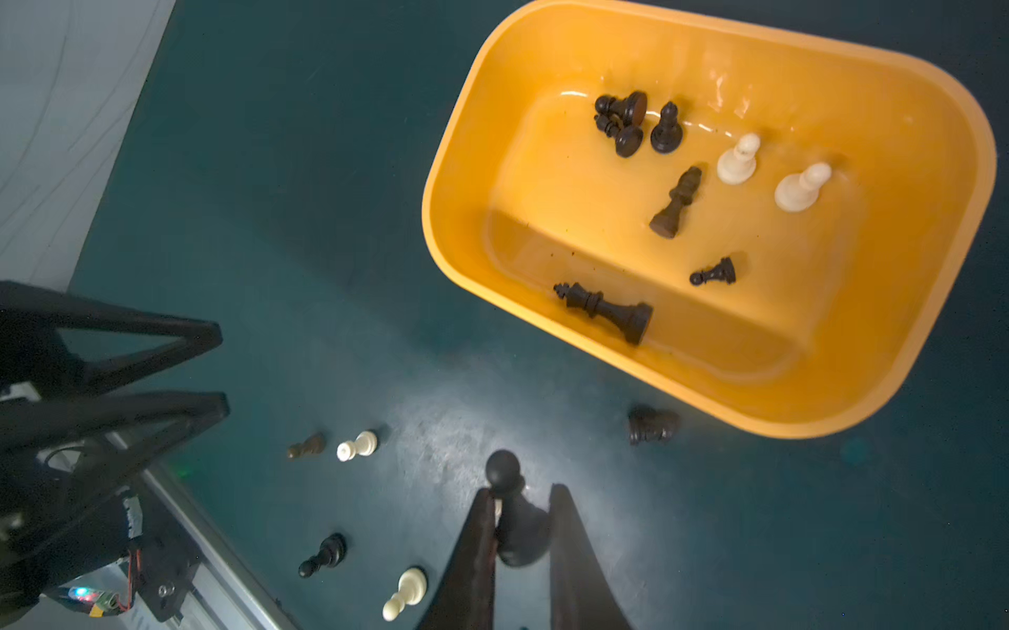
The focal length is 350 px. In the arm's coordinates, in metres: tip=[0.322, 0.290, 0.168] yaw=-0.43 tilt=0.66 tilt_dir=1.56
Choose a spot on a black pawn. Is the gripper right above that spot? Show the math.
Black pawn: pixel (516, 524)
Spot straight below the gripper: (511, 511)
Gap right in the picture ≈ 0.004 m
Gap up in the picture ≈ 0.001 m
Picture right, in the arm's axes = (cos(yaw), sin(yaw)) = (cos(-0.43), sin(-0.43)) = (0.909, -0.417)
Picture up, in the arm's axes = (-sin(yaw), cos(yaw)) = (0.417, 0.909)
Move = gap right * picture right + gap up * picture up = 0.004 * (0.909, -0.417) + 0.001 * (0.417, 0.909) = (0.004, -0.001) m
New position = tip + move = (0.322, 0.290) + (0.004, -0.001) = (0.326, 0.289) m
Distance to move = sqrt(0.004^2 + (-0.001)^2) = 0.004 m
Lined up (within 0.02 m)? 0.004 < 0.02, so yes
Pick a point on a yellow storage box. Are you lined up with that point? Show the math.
Yellow storage box: pixel (453, 262)
Spot straight below the gripper: (511, 511)
Gap right in the picture ≈ -0.065 m
Gap up in the picture ≈ 0.092 m
Picture right, in the arm's axes = (cos(yaw), sin(yaw)) = (cos(-0.43), sin(-0.43)) = (0.909, -0.417)
Picture up, in the arm's axes = (-sin(yaw), cos(yaw)) = (0.417, 0.909)
Move = gap right * picture right + gap up * picture up = -0.065 * (0.909, -0.417) + 0.092 * (0.417, 0.909) = (-0.021, 0.111) m
New position = tip + move = (0.322, 0.290) + (-0.021, 0.111) = (0.301, 0.401) m
Distance to move = sqrt((-0.021)^2 + 0.111^2) = 0.113 m
Lined up (within 0.02 m)? 0.113 >= 0.02, so no
